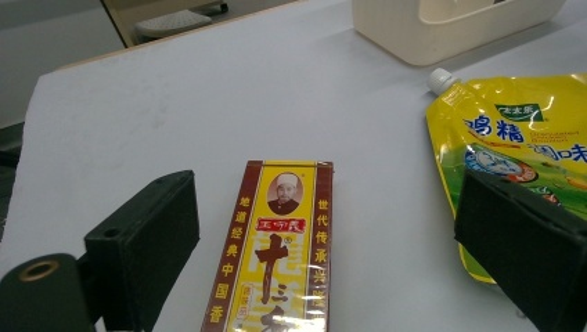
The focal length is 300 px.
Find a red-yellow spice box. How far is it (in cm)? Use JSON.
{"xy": [270, 295], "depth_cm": 14.5}
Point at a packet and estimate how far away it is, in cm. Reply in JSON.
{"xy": [508, 121], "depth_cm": 23.7}
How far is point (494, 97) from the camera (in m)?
0.255
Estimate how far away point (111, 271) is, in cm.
6.1
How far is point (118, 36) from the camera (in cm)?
120.7
